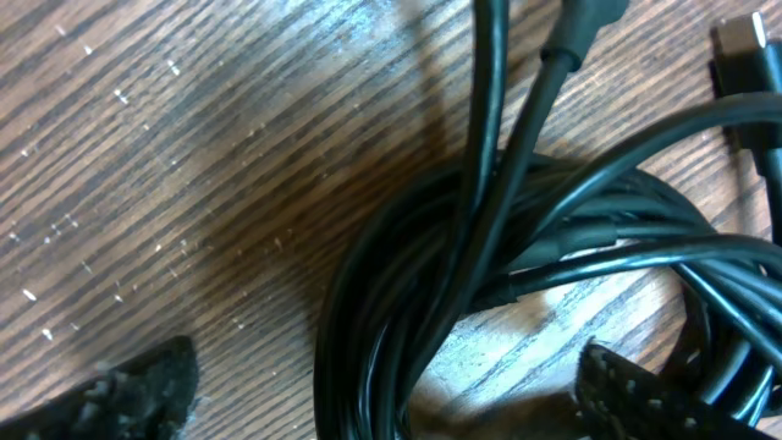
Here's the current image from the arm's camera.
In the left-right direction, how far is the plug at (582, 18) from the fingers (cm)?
right: 3.4
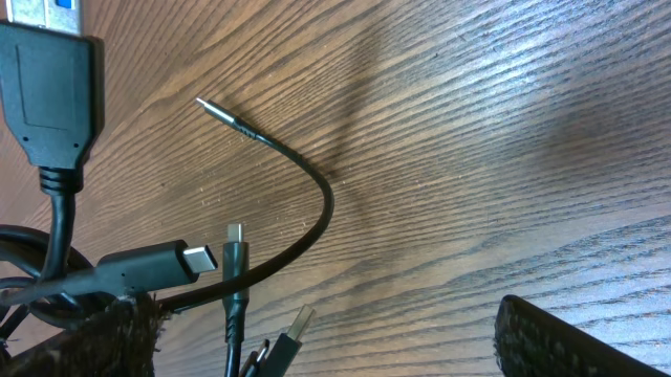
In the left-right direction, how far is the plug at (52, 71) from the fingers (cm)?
left: 9.1
